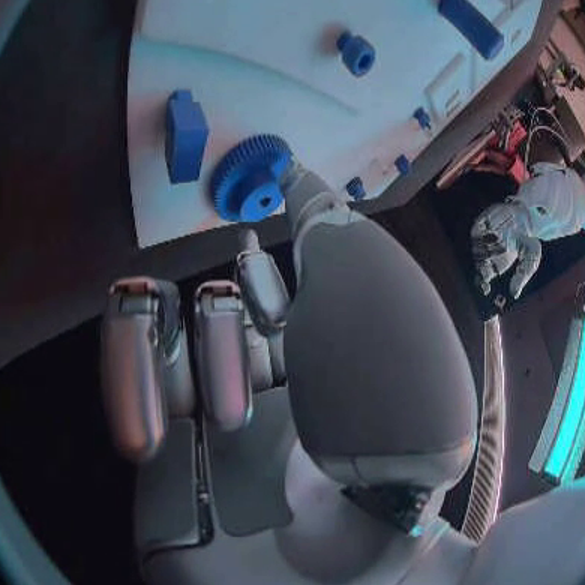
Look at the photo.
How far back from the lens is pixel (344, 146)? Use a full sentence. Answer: Pixel (344, 146) sits 16 cm from the camera.
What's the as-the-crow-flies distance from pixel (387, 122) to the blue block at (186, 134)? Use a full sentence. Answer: In the real scene, pixel (387, 122) and the blue block at (186, 134) are separated by 19 cm, point to point.
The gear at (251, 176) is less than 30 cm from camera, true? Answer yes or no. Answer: Yes
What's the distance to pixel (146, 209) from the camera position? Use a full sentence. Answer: The distance between the lens and pixel (146, 209) is 10 cm.
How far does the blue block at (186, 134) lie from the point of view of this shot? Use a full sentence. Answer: The camera depth at the blue block at (186, 134) is 6 cm.
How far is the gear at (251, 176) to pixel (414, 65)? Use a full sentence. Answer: The distance of the gear at (251, 176) from pixel (414, 65) is about 14 cm.
